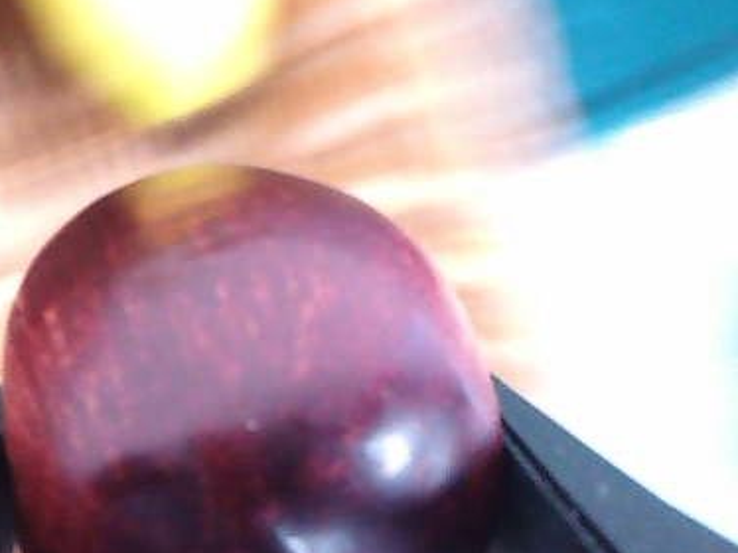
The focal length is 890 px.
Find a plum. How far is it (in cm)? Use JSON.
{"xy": [249, 413], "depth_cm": 9.4}
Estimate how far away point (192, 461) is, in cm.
9.3
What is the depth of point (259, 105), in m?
0.210
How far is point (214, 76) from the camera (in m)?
0.182
